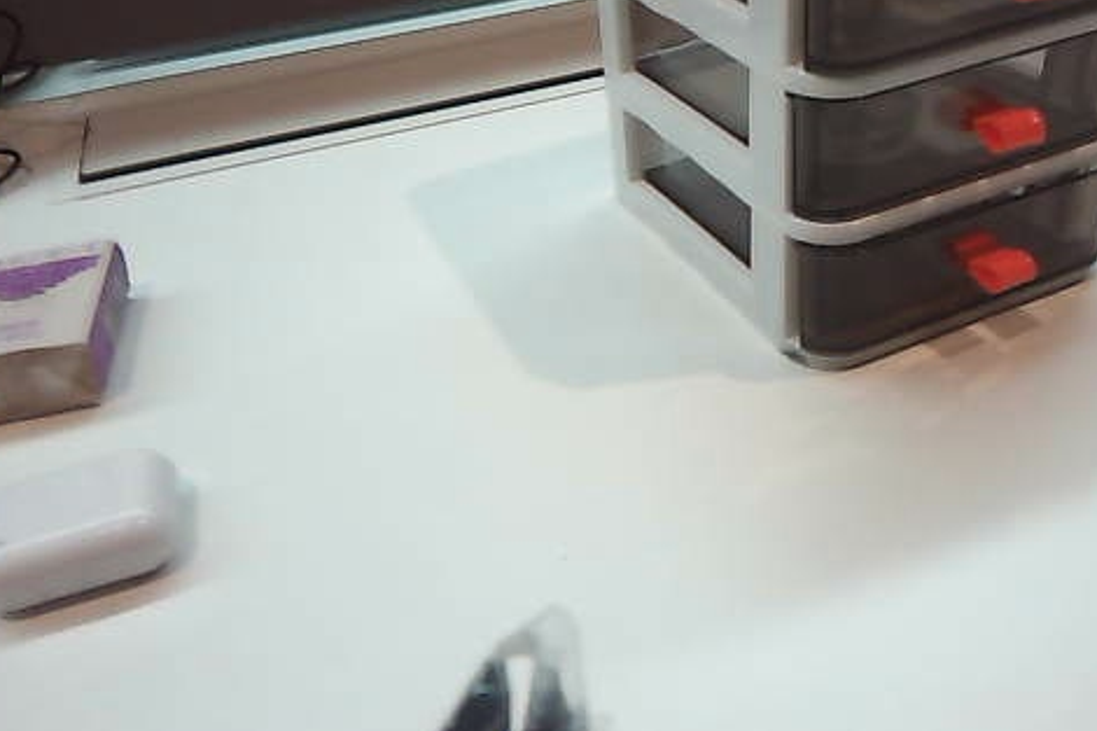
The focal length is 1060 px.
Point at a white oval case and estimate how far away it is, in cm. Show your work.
Position in the image: (80, 528)
Opposite edges: (58, 471), (96, 594)
Size in the image = sqrt((96 - 58)**2 + (594 - 471)**2) = 129 px
Actual size ~ 3.9 cm
Distance = focal length * actual size / size in the image = 1060 * 3.9 / 129 = 32.0 cm
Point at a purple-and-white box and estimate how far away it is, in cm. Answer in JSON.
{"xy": [29, 328], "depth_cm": 37.9}
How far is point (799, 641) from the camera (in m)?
0.272
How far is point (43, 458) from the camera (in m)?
0.358
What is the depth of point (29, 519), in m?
0.303
